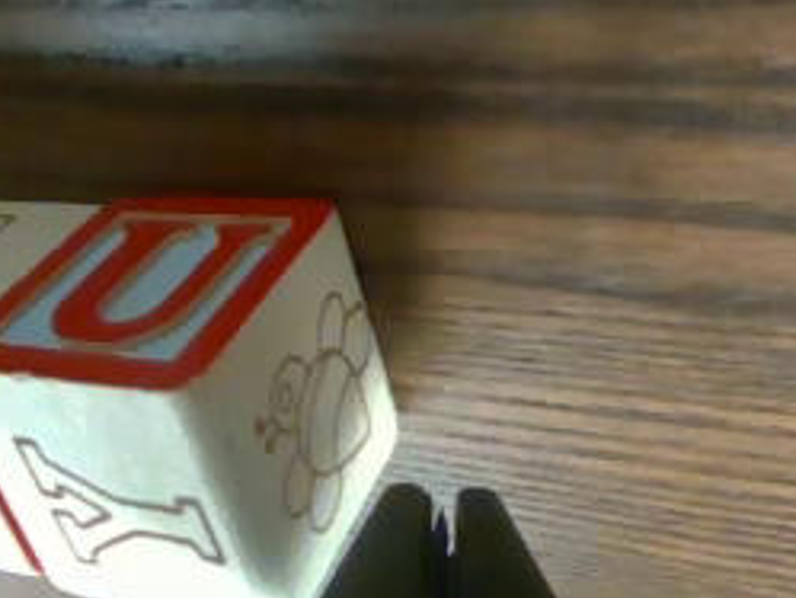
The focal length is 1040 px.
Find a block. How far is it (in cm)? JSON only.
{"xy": [164, 378], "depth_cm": 8.6}
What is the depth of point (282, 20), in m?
0.099
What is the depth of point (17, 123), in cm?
12.1
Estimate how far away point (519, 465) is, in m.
0.118
